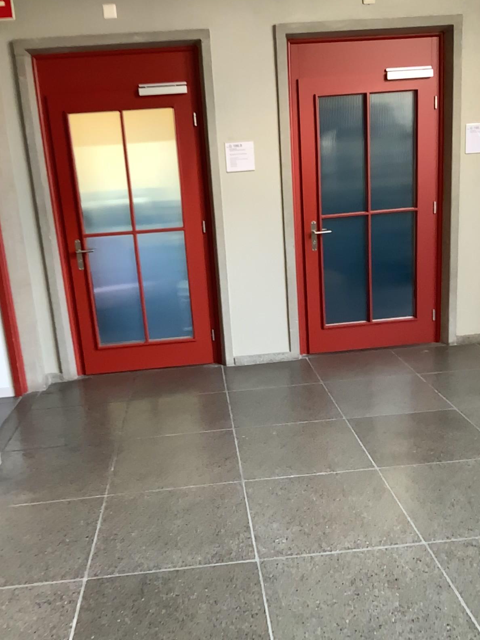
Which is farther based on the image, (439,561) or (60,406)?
(60,406)

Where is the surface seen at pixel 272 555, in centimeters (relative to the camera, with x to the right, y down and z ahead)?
(13, 95, 261)

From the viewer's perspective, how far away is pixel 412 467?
10.8 feet

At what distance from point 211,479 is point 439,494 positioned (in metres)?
1.11

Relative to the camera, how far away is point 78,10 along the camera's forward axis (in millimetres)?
4525

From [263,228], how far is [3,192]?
1.89 m

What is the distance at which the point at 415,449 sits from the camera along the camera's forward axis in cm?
348

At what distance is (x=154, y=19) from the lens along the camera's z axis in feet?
15.0

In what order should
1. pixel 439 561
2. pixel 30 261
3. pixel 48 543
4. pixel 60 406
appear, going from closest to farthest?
pixel 439 561 → pixel 48 543 → pixel 60 406 → pixel 30 261

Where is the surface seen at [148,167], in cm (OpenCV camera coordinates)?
(-68, -114, 488)

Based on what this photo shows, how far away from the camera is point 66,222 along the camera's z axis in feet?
16.0

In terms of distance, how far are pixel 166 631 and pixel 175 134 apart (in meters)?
3.58

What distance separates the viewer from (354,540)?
268cm

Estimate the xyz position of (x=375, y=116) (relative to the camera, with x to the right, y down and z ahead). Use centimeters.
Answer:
(101, -152, 489)

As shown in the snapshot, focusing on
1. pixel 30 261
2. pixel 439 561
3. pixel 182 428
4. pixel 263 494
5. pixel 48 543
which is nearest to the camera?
pixel 439 561

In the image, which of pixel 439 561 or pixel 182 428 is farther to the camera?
pixel 182 428

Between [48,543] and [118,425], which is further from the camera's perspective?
[118,425]

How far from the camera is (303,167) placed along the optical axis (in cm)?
495

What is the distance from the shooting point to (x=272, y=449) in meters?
3.59

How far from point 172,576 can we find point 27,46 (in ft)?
12.3

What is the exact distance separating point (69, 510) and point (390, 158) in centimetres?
344

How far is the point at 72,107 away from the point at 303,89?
1.68m

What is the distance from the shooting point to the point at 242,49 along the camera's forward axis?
4663 millimetres
